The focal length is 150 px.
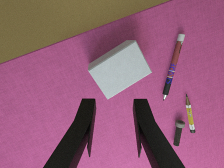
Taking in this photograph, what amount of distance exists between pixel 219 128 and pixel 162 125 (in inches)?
5.49

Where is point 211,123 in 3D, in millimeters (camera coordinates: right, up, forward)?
(217, -85, 324)

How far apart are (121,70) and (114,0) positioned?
985 mm

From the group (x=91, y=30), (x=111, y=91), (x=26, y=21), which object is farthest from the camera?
(x=26, y=21)

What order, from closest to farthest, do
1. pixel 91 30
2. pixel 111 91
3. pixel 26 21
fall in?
pixel 111 91 < pixel 91 30 < pixel 26 21

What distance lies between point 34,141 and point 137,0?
1.079 metres

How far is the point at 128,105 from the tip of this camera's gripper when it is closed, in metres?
0.169

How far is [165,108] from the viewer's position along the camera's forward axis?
0.298m

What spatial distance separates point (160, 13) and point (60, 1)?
94.6 cm

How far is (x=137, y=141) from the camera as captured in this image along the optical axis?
0.097 m

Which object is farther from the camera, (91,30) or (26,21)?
(26,21)

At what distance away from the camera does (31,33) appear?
100.8cm

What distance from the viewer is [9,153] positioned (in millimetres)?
281

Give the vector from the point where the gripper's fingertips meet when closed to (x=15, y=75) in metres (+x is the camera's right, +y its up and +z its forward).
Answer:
(-0.160, 0.031, 0.123)

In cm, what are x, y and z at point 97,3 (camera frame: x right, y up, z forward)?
(-10.0, 54.9, 101.0)

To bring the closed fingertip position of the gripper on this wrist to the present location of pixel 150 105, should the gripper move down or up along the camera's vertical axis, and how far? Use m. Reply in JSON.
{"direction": "down", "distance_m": 0.027}

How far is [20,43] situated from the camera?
1.018 metres

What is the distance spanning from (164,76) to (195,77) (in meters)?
0.062

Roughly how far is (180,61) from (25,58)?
26.9 cm

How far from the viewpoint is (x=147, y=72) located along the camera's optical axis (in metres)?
0.211

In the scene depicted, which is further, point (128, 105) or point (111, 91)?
point (128, 105)

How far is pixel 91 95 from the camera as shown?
270 millimetres

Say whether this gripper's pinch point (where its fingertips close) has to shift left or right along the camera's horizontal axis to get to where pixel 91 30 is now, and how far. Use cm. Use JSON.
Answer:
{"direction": "left", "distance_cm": 3.5}

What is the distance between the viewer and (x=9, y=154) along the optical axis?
281mm

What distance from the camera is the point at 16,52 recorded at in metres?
1.030

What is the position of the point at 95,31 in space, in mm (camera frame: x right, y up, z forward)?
(-27, 84, 240)
